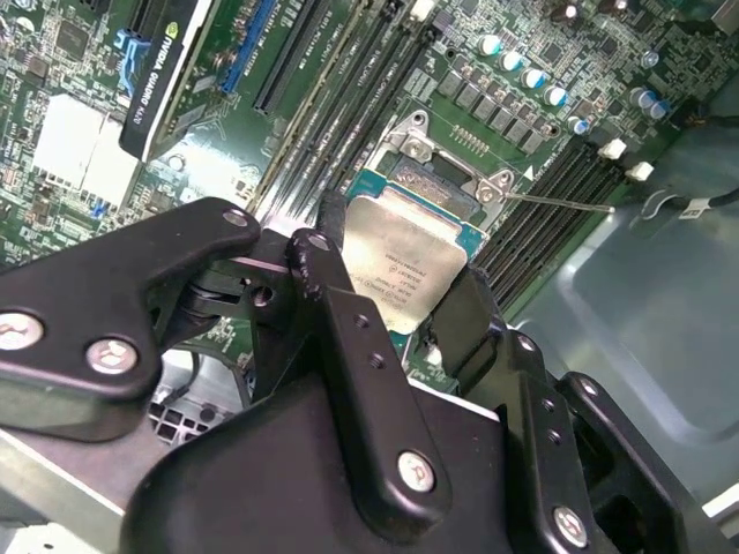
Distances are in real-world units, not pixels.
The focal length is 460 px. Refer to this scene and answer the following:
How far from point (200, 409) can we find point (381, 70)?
0.262m

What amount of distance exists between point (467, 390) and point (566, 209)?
0.171 metres

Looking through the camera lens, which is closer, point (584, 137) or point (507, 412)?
point (507, 412)

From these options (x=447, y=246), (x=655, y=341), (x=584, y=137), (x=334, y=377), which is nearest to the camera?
(x=334, y=377)

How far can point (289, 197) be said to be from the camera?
9.59 inches

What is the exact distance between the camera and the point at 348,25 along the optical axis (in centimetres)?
20.6

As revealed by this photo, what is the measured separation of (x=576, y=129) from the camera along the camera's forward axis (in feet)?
0.738

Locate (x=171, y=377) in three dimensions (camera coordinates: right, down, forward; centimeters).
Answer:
(-13.7, 7.2, 31.7)

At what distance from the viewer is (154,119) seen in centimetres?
15.7

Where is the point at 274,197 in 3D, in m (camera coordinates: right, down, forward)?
(-0.050, -0.041, 0.244)

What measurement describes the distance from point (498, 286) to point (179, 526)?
24.7 centimetres

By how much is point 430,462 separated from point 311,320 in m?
0.037

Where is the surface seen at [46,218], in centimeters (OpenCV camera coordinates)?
(-17.5, -3.0, 24.6)

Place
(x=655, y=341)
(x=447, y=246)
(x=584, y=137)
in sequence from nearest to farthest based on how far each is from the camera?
(x=447, y=246)
(x=655, y=341)
(x=584, y=137)

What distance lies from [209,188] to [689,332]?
234 millimetres

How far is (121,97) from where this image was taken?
21.6cm

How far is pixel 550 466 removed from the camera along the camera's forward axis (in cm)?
7.6

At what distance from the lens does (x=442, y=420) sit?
8.3 centimetres

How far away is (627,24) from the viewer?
0.692ft

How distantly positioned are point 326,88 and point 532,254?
0.480 ft

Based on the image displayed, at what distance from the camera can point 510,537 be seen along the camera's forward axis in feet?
0.221

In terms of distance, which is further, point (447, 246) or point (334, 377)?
point (447, 246)

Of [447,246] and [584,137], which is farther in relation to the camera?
[584,137]
